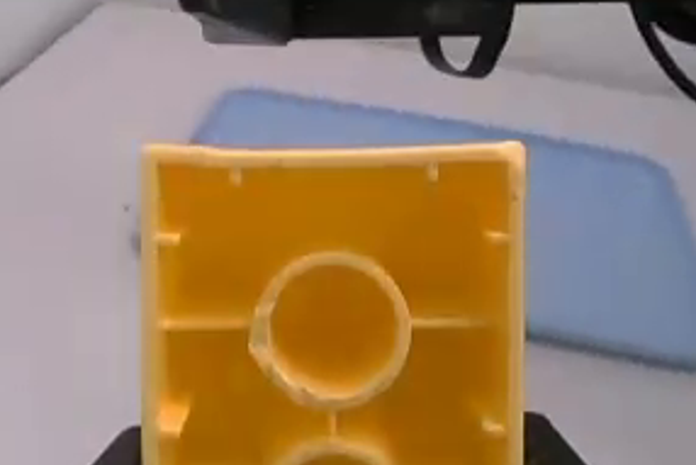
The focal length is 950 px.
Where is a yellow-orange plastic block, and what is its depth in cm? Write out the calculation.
Position in the image: (453, 376)
Edges: (142, 422), (522, 422)
Apparent size = 522 − 142 = 380 px
Real size ≈ 3.2 cm
Distance from the camera = focal length × real size ÷ apparent size = 950 × 3.2 ÷ 380 = 8.0 cm
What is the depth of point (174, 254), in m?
0.081
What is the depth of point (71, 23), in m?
0.957
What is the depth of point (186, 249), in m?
0.081
